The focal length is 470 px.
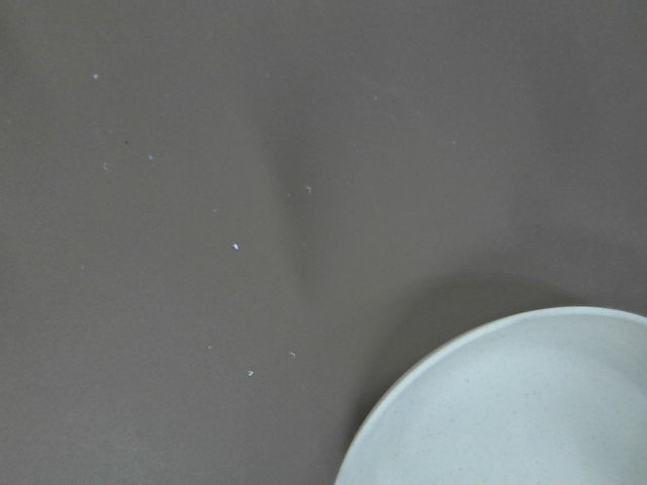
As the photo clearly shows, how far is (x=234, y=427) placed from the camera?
0.693ft

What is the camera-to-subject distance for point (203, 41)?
0.185 m

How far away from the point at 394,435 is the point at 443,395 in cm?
2.8

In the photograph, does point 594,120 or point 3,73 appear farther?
point 594,120

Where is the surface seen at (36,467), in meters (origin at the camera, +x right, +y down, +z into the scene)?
(-0.125, 0.097, 0.204)

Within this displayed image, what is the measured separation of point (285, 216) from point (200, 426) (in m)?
0.101

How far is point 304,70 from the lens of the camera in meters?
0.191

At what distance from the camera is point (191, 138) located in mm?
190

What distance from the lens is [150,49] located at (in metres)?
0.183

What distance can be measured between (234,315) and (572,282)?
0.156m

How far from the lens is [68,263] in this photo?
0.192 metres

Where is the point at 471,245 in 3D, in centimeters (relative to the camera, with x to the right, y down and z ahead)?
(6.6, 0.0, 21.0)

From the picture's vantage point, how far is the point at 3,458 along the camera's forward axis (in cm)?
20.2

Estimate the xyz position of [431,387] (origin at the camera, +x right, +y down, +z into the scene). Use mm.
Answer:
(47, 63, 207)

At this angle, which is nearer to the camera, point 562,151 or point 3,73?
point 3,73

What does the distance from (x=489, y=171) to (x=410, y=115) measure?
4.3 centimetres

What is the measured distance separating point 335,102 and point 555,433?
0.184 metres

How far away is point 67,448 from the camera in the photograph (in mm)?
204

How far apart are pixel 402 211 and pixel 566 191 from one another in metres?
0.076

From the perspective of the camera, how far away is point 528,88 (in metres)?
0.202

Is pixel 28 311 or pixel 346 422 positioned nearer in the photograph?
pixel 28 311
